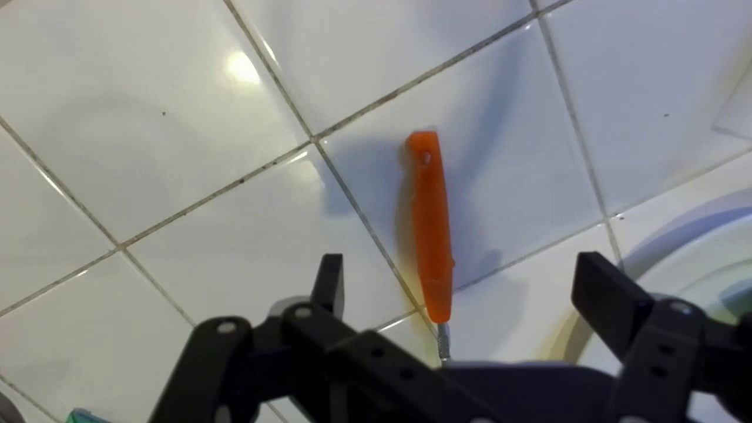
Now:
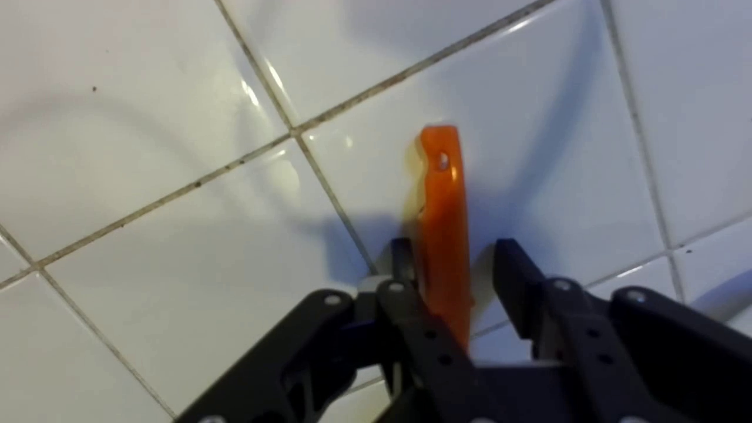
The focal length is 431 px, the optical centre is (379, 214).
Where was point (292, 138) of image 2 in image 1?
[312, 144]
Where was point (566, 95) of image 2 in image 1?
[519, 103]
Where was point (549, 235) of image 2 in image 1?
[511, 209]
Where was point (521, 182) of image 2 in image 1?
[488, 170]
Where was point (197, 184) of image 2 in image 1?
[241, 181]
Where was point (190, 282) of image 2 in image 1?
[237, 255]
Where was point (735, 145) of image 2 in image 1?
[652, 136]
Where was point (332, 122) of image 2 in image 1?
[342, 131]
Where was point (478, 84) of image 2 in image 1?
[452, 98]
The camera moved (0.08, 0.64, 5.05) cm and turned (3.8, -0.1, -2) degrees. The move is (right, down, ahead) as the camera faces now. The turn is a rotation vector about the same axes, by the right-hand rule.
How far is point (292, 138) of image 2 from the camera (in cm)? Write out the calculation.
Match in image 1: (312, 144)
Lens distortion: small
Without the rotation = (312, 144) rotated by (-3.8, 0.1, 2) degrees = (315, 171)
Shift in y = 171 - 138 = 33 px
Pixels from centre = 171 - 214 = -43 px
Depth = (focal length · move down - pixels from centre · move ahead) / shift = (431 · 0.64 - (-43) · 5.05) / 33 = (275.84 - (-217.15)) / 33 = 492.99 / 33 = 14.9 cm
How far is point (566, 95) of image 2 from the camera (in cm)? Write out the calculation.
Match in image 1: (519, 103)
Lens distortion: small
Without the rotation = (519, 103) rotated by (-3.8, 0.1, 2) degrees = (521, 138)
Shift in x = 521 - 566 = -45 px
Pixels from centre = 521 - 379 = 142 px
Depth = (focal length · move right - pixels from centre · move ahead) / shift = (431 · 0.08 - 142 · 5.05) / (-45) = (34.48 - 717.1) / (-45) = -682.62 / (-45) = 15.2 cm
